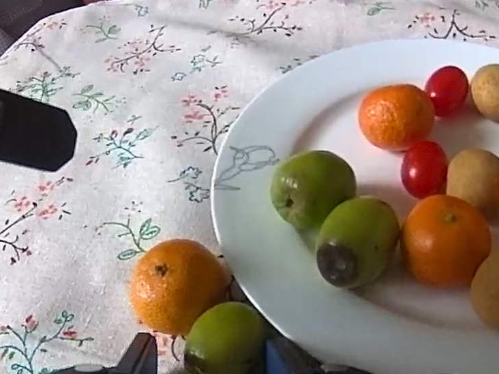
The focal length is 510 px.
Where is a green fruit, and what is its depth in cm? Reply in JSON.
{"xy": [225, 343], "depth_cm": 15.3}
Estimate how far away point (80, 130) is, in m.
0.29
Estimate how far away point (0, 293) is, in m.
0.21
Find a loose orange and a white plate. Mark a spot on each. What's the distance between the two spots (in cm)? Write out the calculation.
Loose orange: pixel (178, 287), depth: about 16.9 cm
White plate: pixel (419, 348), depth: about 14.8 cm
Gap in the image plane: about 7.9 cm
Depth gap = 16.9 - 14.8 = 2.1 cm
Total distance = sqrt(gap in the image plane^2 + depth gap^2) = sqrt(7.9^2 + 2.1^2) = 8.2 cm
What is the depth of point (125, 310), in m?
0.20
